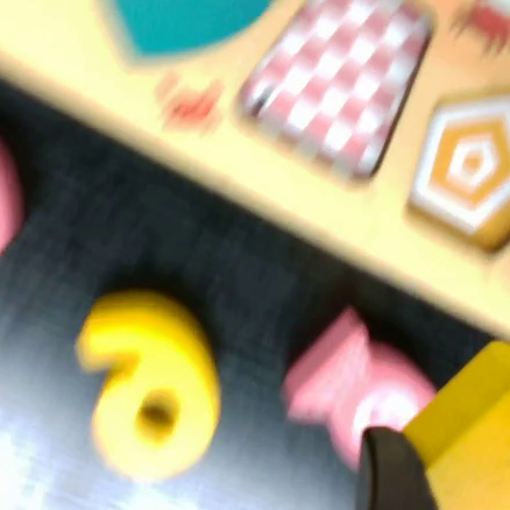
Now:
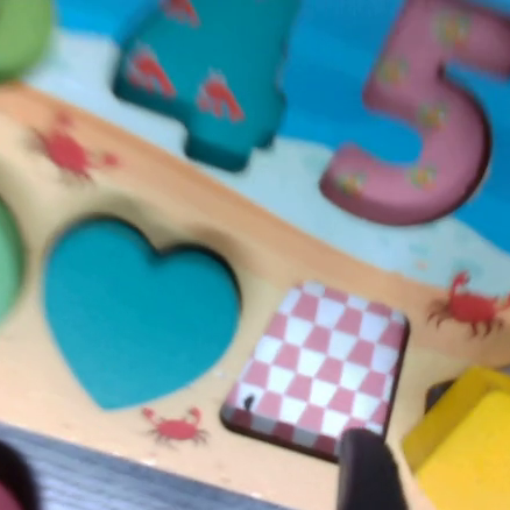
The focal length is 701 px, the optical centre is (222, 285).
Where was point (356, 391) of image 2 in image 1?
[367, 103]
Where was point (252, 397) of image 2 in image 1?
[267, 94]
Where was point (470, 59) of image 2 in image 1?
out of view
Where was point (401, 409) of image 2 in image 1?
[407, 120]
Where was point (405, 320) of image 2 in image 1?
[429, 27]
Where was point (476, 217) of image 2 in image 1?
out of view
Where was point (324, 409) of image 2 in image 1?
[332, 119]
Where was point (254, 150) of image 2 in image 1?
out of view
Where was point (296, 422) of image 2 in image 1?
[303, 129]
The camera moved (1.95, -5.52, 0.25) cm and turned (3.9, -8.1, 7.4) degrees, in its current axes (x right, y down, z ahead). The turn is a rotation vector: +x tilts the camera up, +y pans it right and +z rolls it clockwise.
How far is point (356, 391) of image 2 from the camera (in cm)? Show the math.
Match in image 1: (367, 103)
Lens distortion: small
With the camera's turn undone = (367, 103) rotated by (-3.9, 8.1, -7.4) degrees = (448, 123)
Disparity in y = 123 - 391 = -268 px
Pixels from centre = 123 - 285 = -162 px
Depth = (focal length * move down - pixels from centre * move ahead) / disparity = (701 * (-5.52) - (-162) * 0.25) / (-268) = (-3869.52 - (-40.5)) / (-268) = -3829.02 / (-268) = 14.3 cm
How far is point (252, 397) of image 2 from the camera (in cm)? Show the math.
Match in image 1: (267, 94)
Lens distortion: small
With the camera's turn undone = (267, 94) rotated by (-3.9, 8.1, -7.4) degrees = (344, 131)
Disparity in y = 131 - 397 = -266 px
Pixels from centre = 131 - 285 = -154 px
Depth = (focal length * move down - pixels from centre * move ahead) / disparity = (701 * (-5.52) - (-154) * 0.25) / (-266) = (-3869.52 - (-38.5)) / (-266) = -3831.02 / (-266) = 14.4 cm
